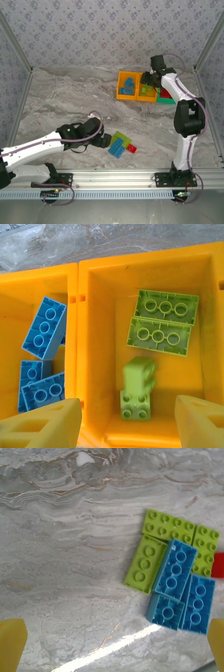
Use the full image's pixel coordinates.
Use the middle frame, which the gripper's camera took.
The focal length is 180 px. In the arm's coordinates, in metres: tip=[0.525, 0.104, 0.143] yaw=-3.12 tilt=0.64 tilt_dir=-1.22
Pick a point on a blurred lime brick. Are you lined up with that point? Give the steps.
Blurred lime brick: pixel (139, 373)
Spot straight below the gripper: (149, 385)
Error right in the image ≈ -0.007 m
Error up in the image ≈ 0.013 m
Image right, in the arm's axes = (cos(yaw), sin(yaw)) = (cos(-3.12), sin(-3.12)) = (-1.000, -0.022)
Image up, in the arm's axes = (-sin(yaw), cos(yaw)) = (0.022, -1.000)
Move = error right × image right + error up × image up = -0.007 × (-1.000, -0.022) + 0.013 × (0.022, -1.000) = (0.007, -0.013) m
New position = tip + move = (0.525, 0.104) + (0.007, -0.013) = (0.532, 0.091) m
Distance to move = √(0.007² + (-0.013)²) = 0.015 m
Lined up (within 0.02 m)? 0.015 < 0.02, so yes
